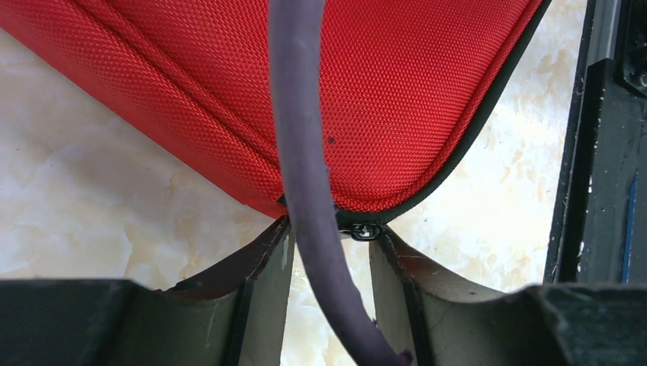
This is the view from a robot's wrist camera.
The surface at <143, 39> sits 99mm from the camera.
From the camera's viewpoint, the farther of the surface at <167, 54> and the surface at <512, 223> is the surface at <512, 223>.
The surface at <519, 193> sits deeper in the scene than the surface at <539, 302>, by 250mm.
The picture puts the surface at <223, 274> at a depth of 82mm.
